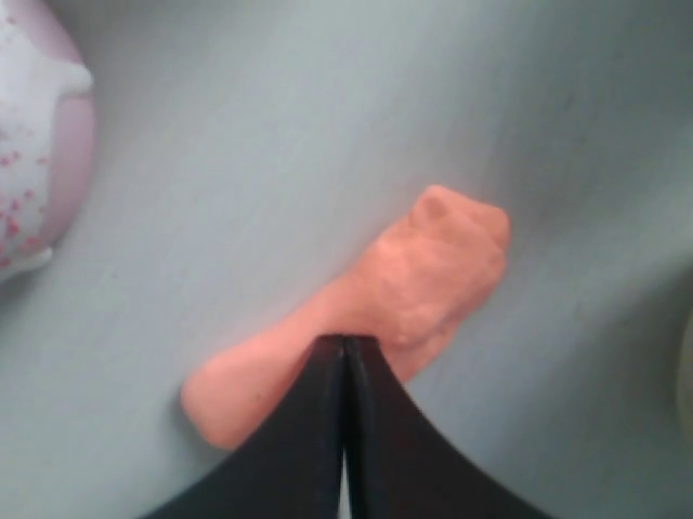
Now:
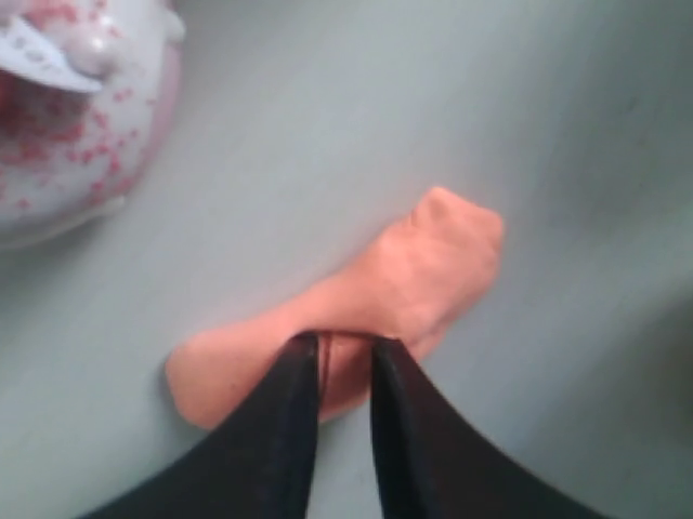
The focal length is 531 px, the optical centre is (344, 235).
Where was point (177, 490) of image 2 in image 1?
on the gripper
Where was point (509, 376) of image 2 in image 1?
[477, 391]
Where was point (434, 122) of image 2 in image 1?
[363, 135]
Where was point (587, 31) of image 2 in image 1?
[518, 20]
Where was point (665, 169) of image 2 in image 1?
[621, 158]
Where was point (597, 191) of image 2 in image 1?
[549, 190]
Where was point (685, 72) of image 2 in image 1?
[633, 52]
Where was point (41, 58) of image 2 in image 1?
out of view
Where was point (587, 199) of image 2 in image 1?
[539, 199]
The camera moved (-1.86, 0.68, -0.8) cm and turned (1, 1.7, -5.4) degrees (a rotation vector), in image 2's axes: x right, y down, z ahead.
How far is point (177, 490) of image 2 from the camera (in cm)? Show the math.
Match in image 1: it moves with the camera, so can't triangulate
Depth by eye ≈ 6.2 cm
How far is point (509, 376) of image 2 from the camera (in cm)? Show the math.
Match in image 1: (477, 391)
Lens distortion: small
Corrected for the turn = (477, 391) rotated by (-1, -1.7, 5.4) degrees = (445, 411)
Shift in x = 445 - 509 = -64 px
Pixels from centre = 445 - 344 = 101 px
Depth = (focal length · move right - pixels from centre · move ahead) / shift = (531 · (-1.86) - 101 · (-0.8)) / (-64) = (-987.66 - (-80.8)) / (-64) = -906.86 / (-64) = 14.2 cm
